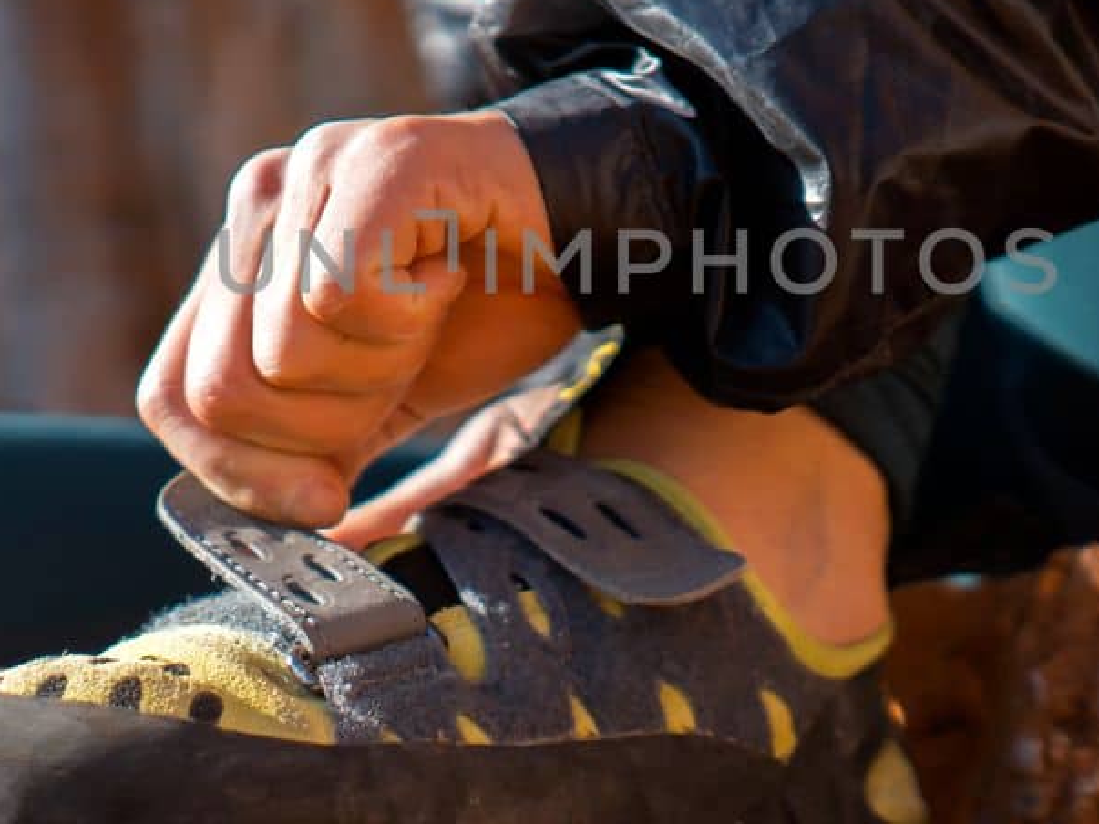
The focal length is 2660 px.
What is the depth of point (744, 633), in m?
0.61
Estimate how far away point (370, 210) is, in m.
0.55
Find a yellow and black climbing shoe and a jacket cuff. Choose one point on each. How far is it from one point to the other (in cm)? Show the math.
Yellow and black climbing shoe: at (416, 744), depth ~ 54.8 cm
Jacket cuff: at (615, 188), depth ~ 57.9 cm
Difference across the image ~ 12.3 cm
Depth difference = 57.9 - 54.8 = 3.1 cm
Total distance = sqrt(difference across the image**2 + depth difference**2) = sqrt(12.3**2 + 3.1**2) = 12.7 cm
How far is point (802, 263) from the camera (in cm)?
58.3
